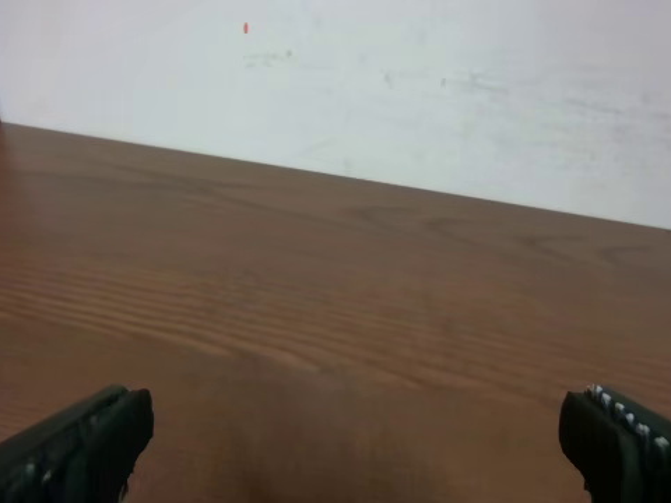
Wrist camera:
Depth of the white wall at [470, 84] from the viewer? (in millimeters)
536 millimeters
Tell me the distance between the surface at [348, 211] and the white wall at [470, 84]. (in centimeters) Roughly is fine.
21 centimeters
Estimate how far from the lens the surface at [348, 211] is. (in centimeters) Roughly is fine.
53 centimeters
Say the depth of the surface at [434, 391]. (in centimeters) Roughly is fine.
31 centimeters
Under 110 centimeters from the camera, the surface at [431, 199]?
Yes
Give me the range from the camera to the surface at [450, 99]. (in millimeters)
548 millimeters
